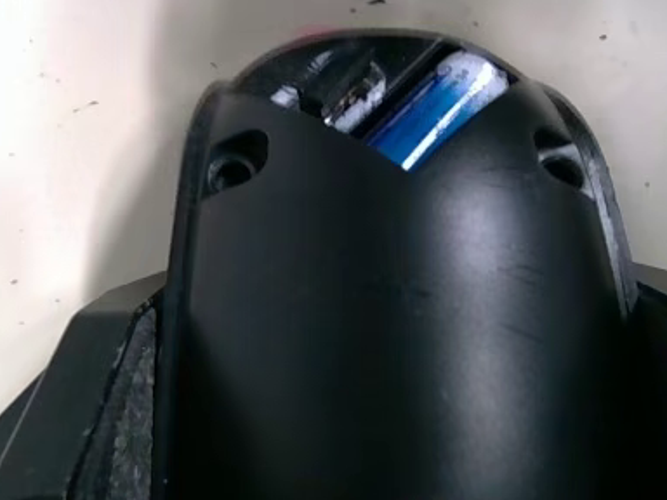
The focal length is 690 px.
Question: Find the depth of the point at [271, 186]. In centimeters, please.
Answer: 8.7 centimeters

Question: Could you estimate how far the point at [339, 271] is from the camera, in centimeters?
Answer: 8.1 centimeters

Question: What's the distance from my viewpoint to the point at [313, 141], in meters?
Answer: 0.089 meters

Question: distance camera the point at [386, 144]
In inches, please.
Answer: 3.5 inches

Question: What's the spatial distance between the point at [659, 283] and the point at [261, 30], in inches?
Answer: 3.5 inches

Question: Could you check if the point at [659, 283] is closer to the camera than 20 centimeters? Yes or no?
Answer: yes

